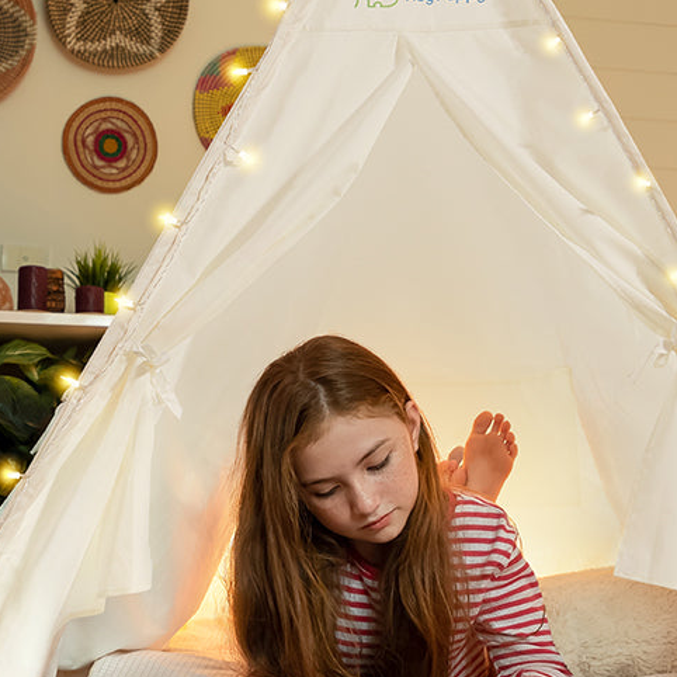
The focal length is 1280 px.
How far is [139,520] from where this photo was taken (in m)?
1.78

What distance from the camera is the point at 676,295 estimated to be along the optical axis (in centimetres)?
176

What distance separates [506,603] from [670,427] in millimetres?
338

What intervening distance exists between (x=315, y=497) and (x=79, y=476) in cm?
31

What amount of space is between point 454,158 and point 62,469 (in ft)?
3.39

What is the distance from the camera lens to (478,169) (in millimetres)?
2390

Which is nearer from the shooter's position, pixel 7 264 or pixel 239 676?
pixel 239 676

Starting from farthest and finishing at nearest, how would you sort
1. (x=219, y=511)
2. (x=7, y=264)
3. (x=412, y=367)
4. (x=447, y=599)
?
(x=7, y=264) → (x=412, y=367) → (x=219, y=511) → (x=447, y=599)

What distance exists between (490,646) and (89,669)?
0.61 metres

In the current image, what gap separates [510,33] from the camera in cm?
183

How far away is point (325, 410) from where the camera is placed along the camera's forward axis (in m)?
1.67

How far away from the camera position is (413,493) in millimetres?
1682

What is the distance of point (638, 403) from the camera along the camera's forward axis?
83.8 inches

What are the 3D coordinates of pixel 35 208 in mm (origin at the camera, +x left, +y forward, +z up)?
(791, 3404, 341)

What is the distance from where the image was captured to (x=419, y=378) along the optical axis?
2.51m

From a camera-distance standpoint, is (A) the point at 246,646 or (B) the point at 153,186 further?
(B) the point at 153,186

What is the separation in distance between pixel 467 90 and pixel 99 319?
4.58ft

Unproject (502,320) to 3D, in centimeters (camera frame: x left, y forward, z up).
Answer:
(-32, 247, 3)

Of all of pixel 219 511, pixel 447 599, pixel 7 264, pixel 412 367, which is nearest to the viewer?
pixel 447 599

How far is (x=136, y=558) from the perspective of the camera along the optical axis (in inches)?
68.8

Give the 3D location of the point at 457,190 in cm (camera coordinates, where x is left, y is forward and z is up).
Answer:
(-22, 241, 28)

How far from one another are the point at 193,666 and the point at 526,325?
36.7 inches

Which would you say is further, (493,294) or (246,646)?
(493,294)
